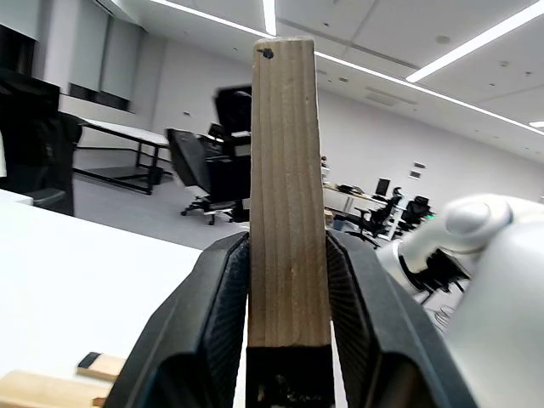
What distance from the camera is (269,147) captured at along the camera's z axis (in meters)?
0.107

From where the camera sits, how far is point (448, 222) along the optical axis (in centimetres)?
30.7

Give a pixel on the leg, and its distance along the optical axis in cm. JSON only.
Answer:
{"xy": [289, 195], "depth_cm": 10.2}

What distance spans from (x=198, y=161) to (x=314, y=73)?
0.100 m

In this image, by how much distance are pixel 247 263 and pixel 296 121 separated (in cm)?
6.2

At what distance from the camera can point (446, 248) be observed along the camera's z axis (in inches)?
12.22

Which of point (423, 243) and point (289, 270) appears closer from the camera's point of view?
point (289, 270)

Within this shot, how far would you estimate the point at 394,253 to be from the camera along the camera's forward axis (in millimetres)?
353

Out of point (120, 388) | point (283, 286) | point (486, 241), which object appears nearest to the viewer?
point (120, 388)

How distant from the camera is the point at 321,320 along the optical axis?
88 millimetres

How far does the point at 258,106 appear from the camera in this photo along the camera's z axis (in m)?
0.113

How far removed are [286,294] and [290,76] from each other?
9.4 cm

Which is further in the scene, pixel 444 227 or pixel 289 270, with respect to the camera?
pixel 444 227

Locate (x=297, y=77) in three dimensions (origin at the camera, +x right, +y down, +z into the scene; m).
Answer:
(0.008, -0.064, 0.115)

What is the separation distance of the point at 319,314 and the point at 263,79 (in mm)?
103

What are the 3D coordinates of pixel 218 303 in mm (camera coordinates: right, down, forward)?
(-14, 20, 61)

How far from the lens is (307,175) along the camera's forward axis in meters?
0.103

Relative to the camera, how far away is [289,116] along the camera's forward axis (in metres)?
0.109
